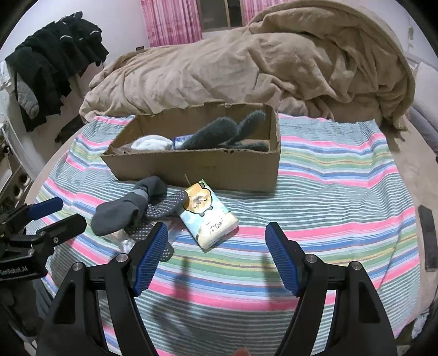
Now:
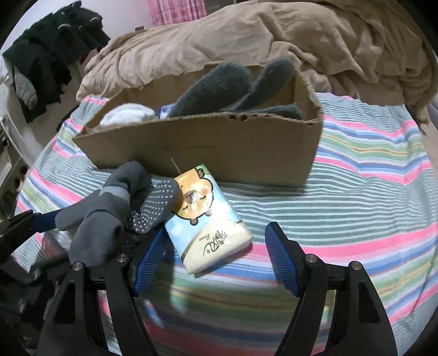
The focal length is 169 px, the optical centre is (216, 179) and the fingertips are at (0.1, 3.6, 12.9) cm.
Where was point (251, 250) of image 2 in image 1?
[238, 231]
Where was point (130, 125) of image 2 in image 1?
[159, 151]
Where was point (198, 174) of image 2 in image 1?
[200, 185]
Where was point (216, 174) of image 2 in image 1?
[214, 184]
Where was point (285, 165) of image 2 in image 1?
[259, 178]
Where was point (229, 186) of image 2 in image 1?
[223, 192]
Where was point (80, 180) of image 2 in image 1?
[105, 189]
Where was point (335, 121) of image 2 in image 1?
[306, 141]
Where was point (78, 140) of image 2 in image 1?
[107, 157]
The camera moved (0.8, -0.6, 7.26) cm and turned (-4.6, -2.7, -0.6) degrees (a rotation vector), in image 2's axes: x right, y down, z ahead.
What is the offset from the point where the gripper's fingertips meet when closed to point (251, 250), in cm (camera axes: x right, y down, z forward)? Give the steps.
Match in image 1: (238, 231)
Lens distortion: small
With the camera's turn undone = (238, 231) rotated by (4.6, 2.7, 0.6) degrees = (245, 217)
Parallax in y = 217 − 250 = -33 px
Pixels from centre = 217 − 179 = 38 px
Depth = (focal length × move down − pixels from centre × move ahead) ÷ parallax = (169 × (-0.6) − 38 × 7.26) ÷ (-33) = (-101.4 − 275.88) ÷ (-33) = -377.28 ÷ (-33) = 11.4 cm
Right of the camera ≈ 2.6 cm
Down from the camera ≈ 5.2 cm
Offset = (right, down, depth) − fingertips = (2.6, 5.2, 11.4) − (0.1, 3.6, 12.9) = (2.5, 1.6, -1.5) cm
Would the fingertips close on that exact spot? maybe
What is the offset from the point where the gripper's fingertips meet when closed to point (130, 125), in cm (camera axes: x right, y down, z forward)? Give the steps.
Match in image 1: (159, 151)
Lens distortion: too large to triangulate
Depth ≈ 11.0 cm
Right of the camera ≈ -6.4 cm
Down from the camera ≈ -4.1 cm
Offset = (right, down, depth) − fingertips = (-6.4, -4.1, 11.0) − (0.1, 3.6, 12.9) = (-6.5, -7.7, -1.9) cm
Would the fingertips close on that exact spot? no
